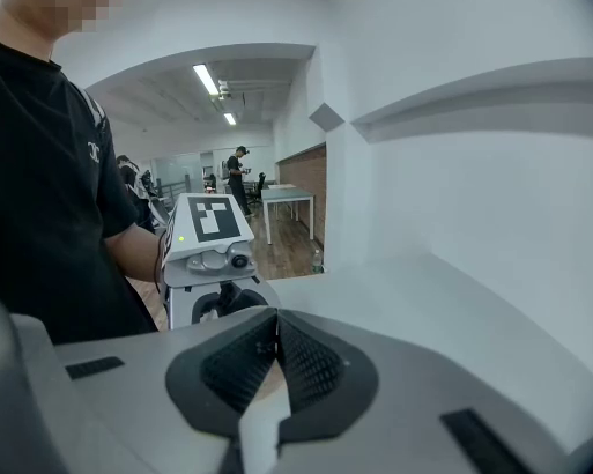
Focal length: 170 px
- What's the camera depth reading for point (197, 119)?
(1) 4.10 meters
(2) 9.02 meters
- 1
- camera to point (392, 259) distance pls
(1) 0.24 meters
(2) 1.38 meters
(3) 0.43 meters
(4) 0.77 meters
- 4
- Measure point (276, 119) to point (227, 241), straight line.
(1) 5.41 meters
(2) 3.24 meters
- 1
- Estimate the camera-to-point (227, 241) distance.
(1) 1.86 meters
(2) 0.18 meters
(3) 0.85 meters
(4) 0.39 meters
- 2
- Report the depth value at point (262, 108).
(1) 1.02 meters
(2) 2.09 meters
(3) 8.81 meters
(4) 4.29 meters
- 4
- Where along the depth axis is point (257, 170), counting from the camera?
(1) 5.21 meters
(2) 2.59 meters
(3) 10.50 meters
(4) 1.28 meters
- 1
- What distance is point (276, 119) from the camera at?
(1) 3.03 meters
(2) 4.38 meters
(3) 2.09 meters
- 2
